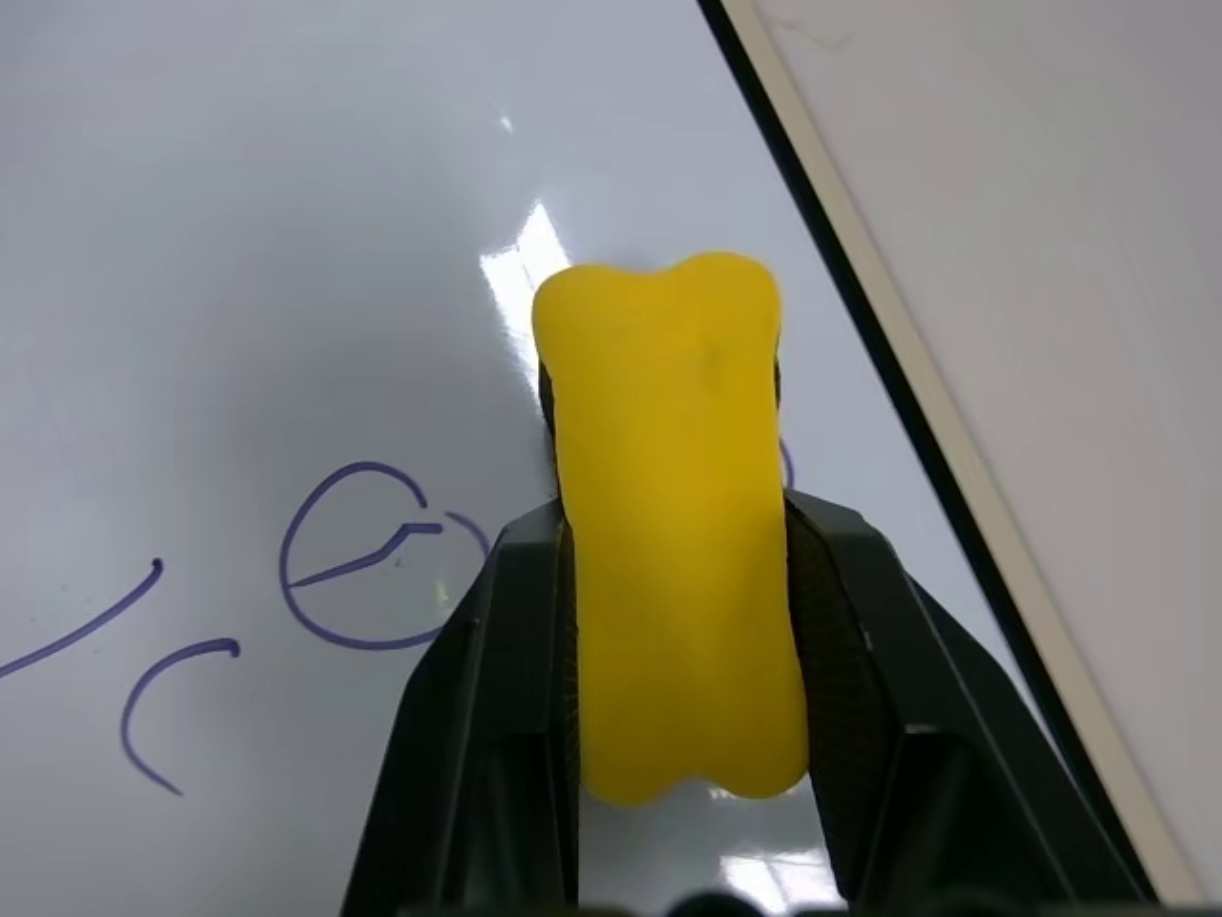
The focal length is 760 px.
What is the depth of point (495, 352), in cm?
13.3
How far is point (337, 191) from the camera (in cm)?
13.7
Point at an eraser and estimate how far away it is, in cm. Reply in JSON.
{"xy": [669, 518], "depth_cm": 8.9}
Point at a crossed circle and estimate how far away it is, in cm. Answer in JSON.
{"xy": [365, 560], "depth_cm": 12.5}
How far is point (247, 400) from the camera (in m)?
0.128
